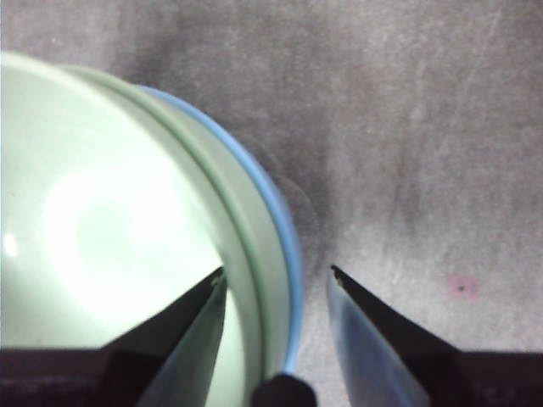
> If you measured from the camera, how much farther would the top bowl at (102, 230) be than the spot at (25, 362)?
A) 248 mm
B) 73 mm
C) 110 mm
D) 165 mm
C
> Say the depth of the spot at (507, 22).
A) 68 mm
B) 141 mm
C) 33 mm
B
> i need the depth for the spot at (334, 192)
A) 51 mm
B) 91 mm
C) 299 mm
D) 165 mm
D
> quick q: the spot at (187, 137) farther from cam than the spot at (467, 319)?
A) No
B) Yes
A
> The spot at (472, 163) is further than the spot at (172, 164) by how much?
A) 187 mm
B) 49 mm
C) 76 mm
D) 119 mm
B
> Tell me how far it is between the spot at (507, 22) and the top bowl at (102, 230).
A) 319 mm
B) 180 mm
B
